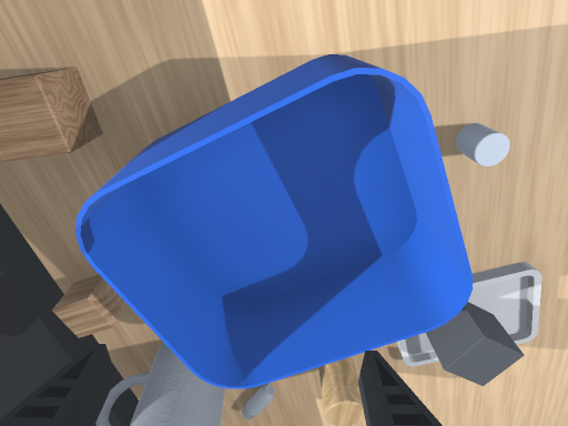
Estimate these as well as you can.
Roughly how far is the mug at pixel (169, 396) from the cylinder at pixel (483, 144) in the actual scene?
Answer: About 30.4 centimeters.
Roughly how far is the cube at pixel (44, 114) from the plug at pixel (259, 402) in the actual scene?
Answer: About 33.0 centimeters.
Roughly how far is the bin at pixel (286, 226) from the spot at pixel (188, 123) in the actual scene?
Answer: About 10.8 centimeters.
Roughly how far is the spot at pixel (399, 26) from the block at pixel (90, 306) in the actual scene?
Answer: About 30.2 centimeters.
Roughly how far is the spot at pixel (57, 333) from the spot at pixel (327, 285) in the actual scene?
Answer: About 62.4 centimeters.
